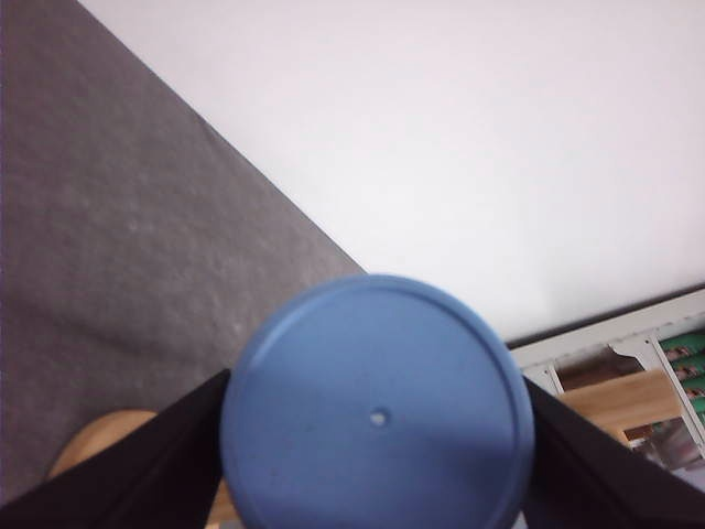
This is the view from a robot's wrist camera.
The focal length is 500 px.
The segment joining the surface at 587,277 and the surface at 44,164 has a length of 1198 mm.
From the viewpoint of this photo, the surface at 114,382 is 373 mm away.
Of the surface at 675,186 and the surface at 474,489, the one farther from the camera is the surface at 675,186.
The photo places the surface at 44,164 at a depth of 386 mm.
The difference in camera distance, the surface at 587,277 minus the surface at 633,510, is 1196 mm.
